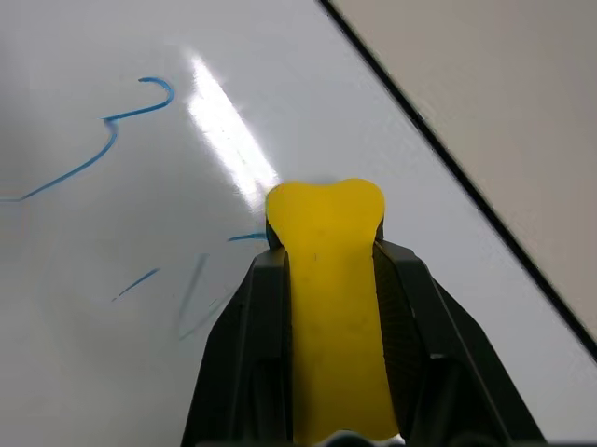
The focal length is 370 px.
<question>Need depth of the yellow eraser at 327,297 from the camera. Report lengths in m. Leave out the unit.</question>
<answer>0.089</answer>
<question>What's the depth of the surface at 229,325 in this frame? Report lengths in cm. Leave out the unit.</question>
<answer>6.8</answer>
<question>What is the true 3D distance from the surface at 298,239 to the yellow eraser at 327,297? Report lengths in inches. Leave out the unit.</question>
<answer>0.7</answer>
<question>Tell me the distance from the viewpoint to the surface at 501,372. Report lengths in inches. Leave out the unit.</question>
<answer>2.4</answer>
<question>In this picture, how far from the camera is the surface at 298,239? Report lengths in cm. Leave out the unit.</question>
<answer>9.7</answer>
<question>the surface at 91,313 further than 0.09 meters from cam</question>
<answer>yes</answer>
